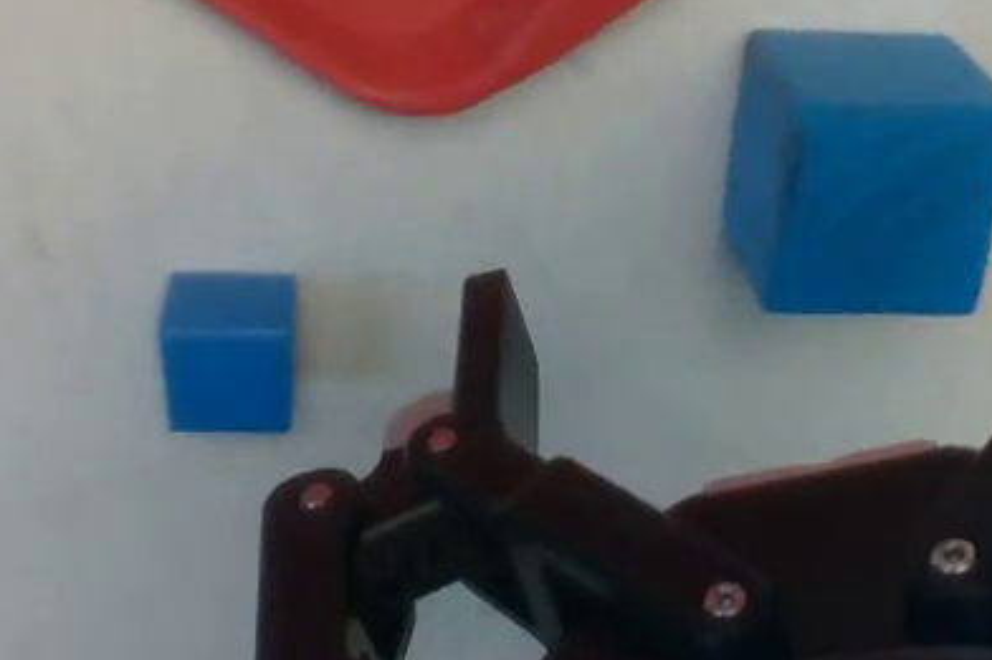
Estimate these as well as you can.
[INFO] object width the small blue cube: 3.1 cm.
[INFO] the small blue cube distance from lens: 35.3 cm.
